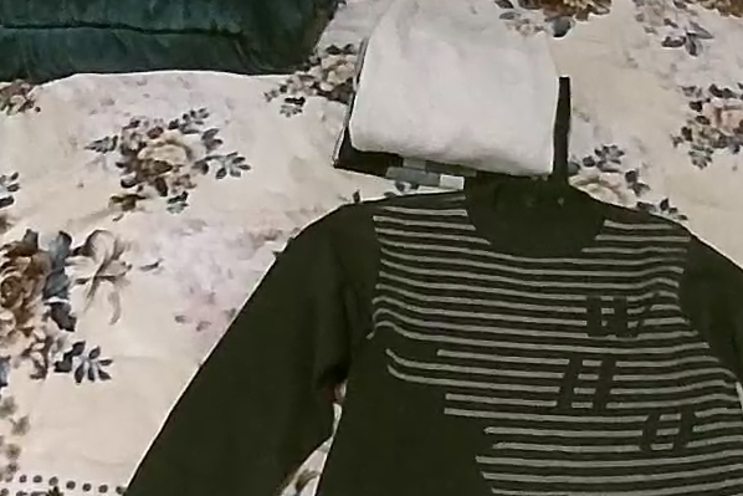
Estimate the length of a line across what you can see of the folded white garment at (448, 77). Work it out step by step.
Real size ≈ 19.8 cm
Edges: (361, 63), (557, 96)
Size in the image = √((557 − 361)² + (96 − 63)²) = 199 px
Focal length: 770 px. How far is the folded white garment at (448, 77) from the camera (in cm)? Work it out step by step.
Depth = focal length × real size ÷ size in the image = 770 × 19.8 ÷ 199 = 76.6 cm
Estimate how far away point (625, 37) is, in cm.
92.0
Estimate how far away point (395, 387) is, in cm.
61.7
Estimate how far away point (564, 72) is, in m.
0.88
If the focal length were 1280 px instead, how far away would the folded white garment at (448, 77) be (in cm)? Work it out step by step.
Depth = focal length × real size ÷ size in the image = 1280 × 19.8 ÷ 199 = 127.4 cm
